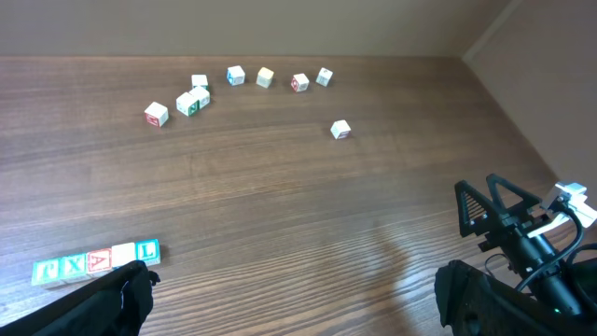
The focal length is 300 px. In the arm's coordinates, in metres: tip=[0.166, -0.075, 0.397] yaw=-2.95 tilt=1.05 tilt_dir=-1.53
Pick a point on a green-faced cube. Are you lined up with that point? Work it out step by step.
Green-faced cube: at (147, 246)
Going straight down, the gripper lands: below the image
Error right in the image ≈ -0.130 m
Error up in the image ≈ 0.119 m
Image right, in the arm's axes = (cos(yaw), sin(yaw)) = (cos(-2.95), sin(-2.95)) = (-0.982, -0.190)
Image up, in the arm's axes = (-sin(yaw), cos(yaw)) = (0.190, -0.982)
Move = error right × image right + error up × image up = -0.130 × (-0.982, -0.190) + 0.119 × (0.190, -0.982) = (0.150, -0.092) m
Goal = tip + move = (0.166, -0.075) + (0.150, -0.092) = (0.316, -0.167) m
Distance to move = √(0.150² + (-0.092)²) = 0.176 m
Lined up (within 0.02 m)? 0.176 ≥ 0.02, so no
